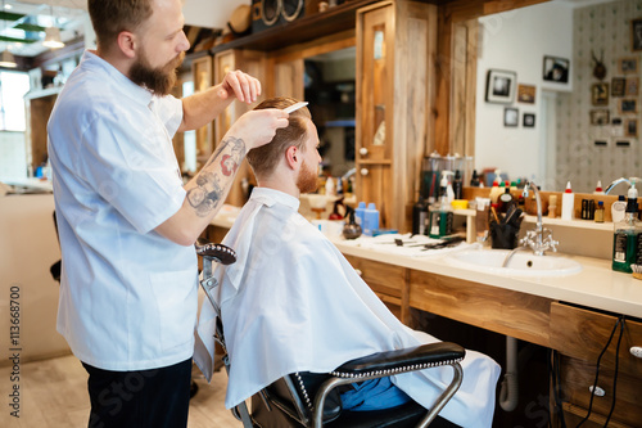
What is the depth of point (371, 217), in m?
2.943
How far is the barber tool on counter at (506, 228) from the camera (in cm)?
246.3
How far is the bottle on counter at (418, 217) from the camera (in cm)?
292.8
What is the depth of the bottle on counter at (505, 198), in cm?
252.9
